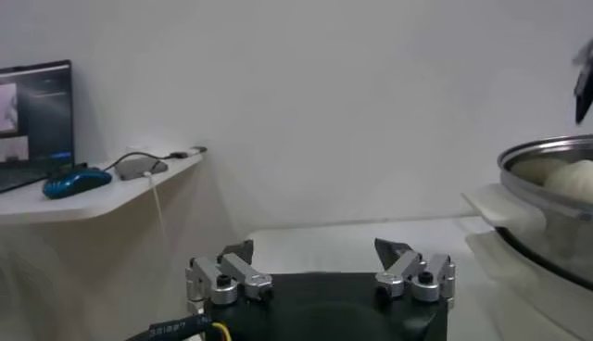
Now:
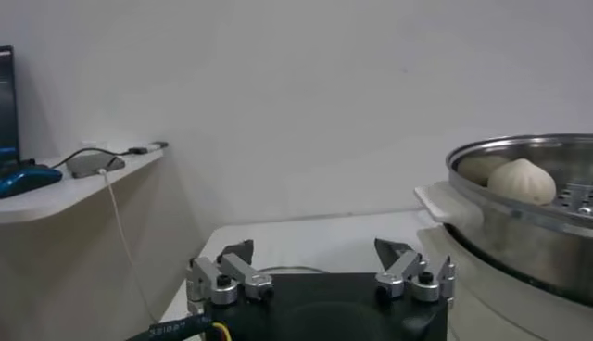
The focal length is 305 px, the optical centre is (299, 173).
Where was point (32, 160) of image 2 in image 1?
[85, 164]
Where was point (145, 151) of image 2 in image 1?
[186, 155]
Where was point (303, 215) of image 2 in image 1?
[339, 219]
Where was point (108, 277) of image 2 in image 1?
[150, 276]
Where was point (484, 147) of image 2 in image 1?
[540, 148]
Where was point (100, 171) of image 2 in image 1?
[145, 174]
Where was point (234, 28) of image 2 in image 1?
[271, 33]
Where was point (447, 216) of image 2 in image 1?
[502, 220]
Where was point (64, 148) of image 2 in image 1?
[113, 153]
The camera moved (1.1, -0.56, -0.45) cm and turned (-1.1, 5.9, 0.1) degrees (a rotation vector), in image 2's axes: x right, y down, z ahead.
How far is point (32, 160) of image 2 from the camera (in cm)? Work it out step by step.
Same point in image 1: (85, 164)
Lens distortion: small
Without the rotation = (85, 164) rotated by (1.1, -5.9, -0.1) degrees = (34, 158)
Disparity in x = 34 − 32 = 2 px, too small to triangulate
Depth by eye ≈ 61.2 cm
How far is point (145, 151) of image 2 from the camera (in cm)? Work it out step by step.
Same point in image 1: (186, 155)
Lens distortion: small
Without the rotation = (186, 155) rotated by (1.1, -5.9, -0.1) degrees = (149, 148)
Disparity in x = 149 − 145 = 4 px, too small to triangulate
Depth by eye ≈ 66.3 cm
